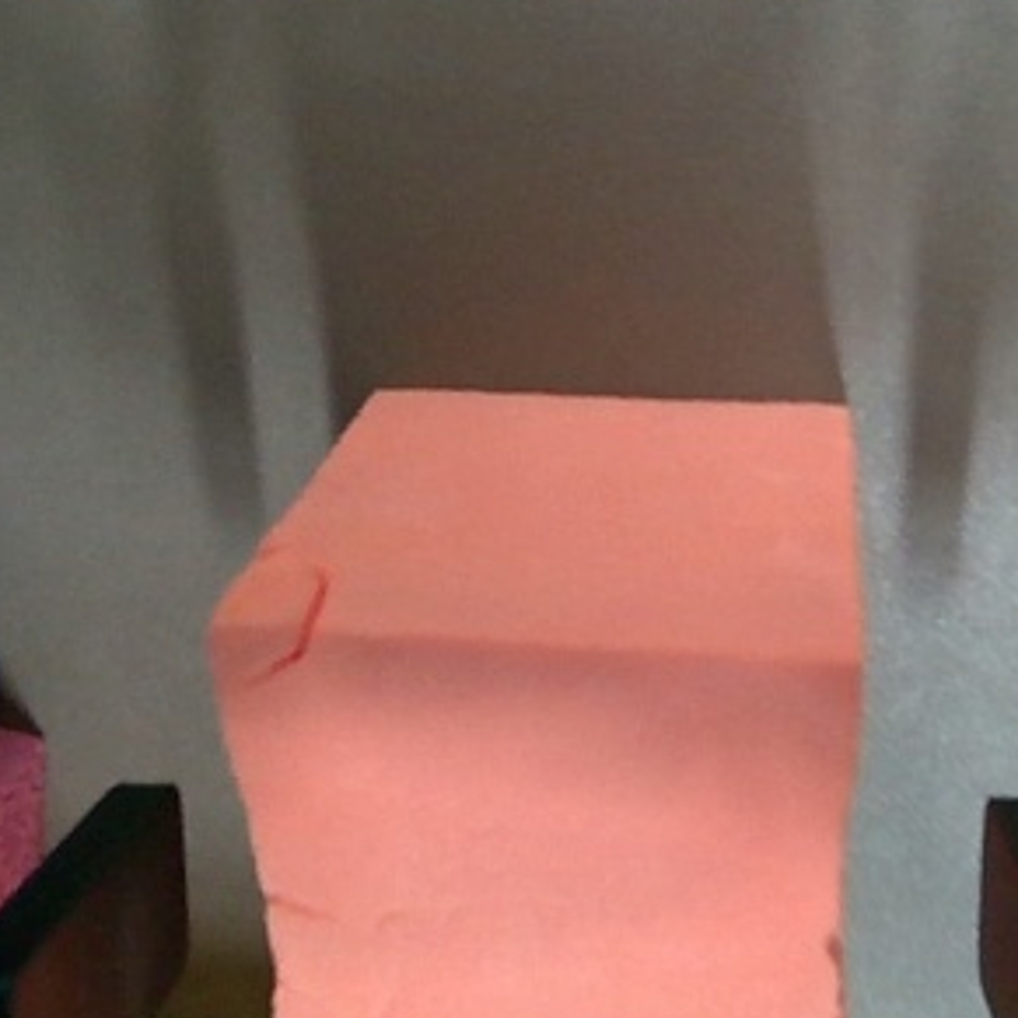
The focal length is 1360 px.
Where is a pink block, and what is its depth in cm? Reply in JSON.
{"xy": [540, 652], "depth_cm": 12.0}
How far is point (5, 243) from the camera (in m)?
0.18
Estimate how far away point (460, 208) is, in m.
0.17
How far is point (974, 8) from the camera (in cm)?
15.5
